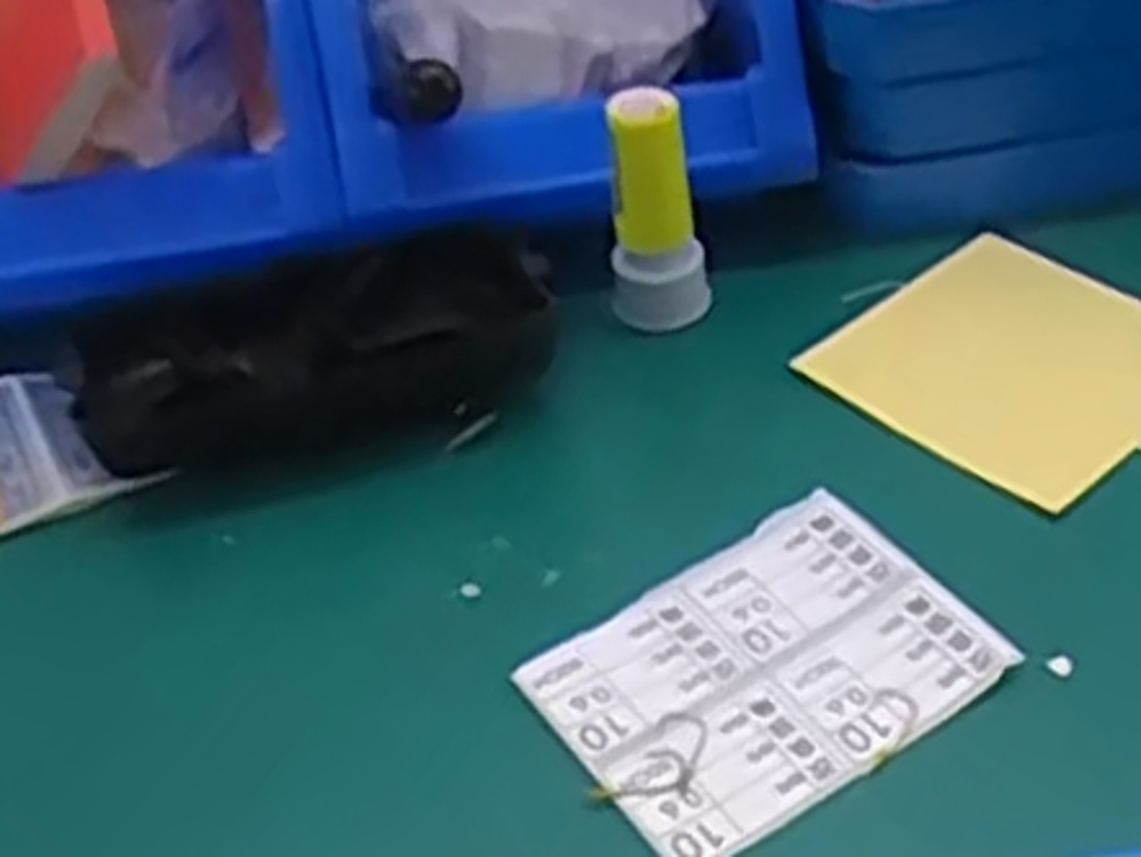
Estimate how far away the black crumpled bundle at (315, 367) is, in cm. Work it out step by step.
Edges: (74, 412), (550, 292)
Real span ≈ 11.9 cm
Span in the image = √((550 - 74)² + (412 - 292)²) = 491 px
Focal length ≈ 1690 px
Distance = focal length × real span / span in the image = 1690 × 11.9 / 491 = 41.0 cm
